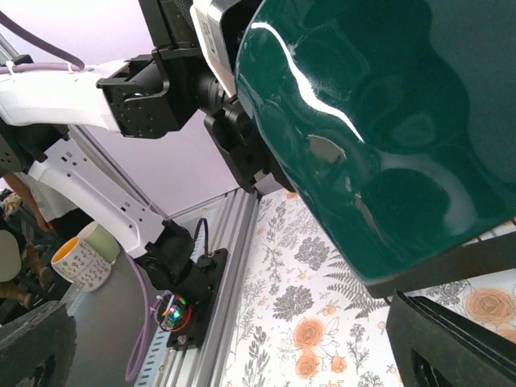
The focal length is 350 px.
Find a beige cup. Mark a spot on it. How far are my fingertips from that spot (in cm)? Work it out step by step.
Where the fingertips would meet: at (238, 319), depth ≈ 9.5 cm
Beige cup: at (79, 264), depth ≈ 83.6 cm
Forward = object depth − fingertip depth = 83.6 − 9.5 = 74.1 cm
Right of the fingertips ≈ -37.0 cm
Down from the fingertips ≈ 12.9 cm
Total distance = √(forward² + right² + down²) = √(74.1² + (-37.0)² + 12.9²) = 83.8 cm
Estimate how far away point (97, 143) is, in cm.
84.2
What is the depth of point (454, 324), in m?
0.075
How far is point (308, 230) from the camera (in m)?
0.582
